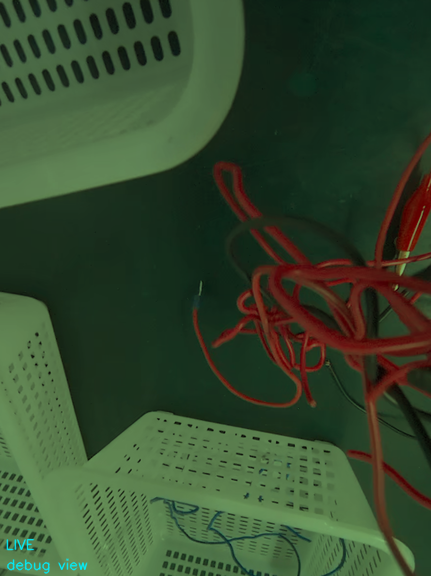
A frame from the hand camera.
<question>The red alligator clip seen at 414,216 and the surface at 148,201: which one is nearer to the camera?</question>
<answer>the red alligator clip seen at 414,216</answer>
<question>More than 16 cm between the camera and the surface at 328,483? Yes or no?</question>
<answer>yes</answer>
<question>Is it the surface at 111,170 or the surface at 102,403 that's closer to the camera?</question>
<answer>the surface at 111,170</answer>
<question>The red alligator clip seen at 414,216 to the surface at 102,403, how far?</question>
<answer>31.8 cm</answer>
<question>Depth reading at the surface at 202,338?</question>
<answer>28.2 cm</answer>
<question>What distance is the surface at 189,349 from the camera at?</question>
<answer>29.1 cm</answer>
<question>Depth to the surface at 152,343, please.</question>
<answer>29.8 cm</answer>
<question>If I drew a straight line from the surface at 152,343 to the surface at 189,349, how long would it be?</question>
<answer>3.2 cm</answer>
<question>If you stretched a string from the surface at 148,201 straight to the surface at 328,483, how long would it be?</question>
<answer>25.1 cm</answer>
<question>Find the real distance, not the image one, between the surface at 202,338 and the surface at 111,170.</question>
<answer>17.7 cm</answer>
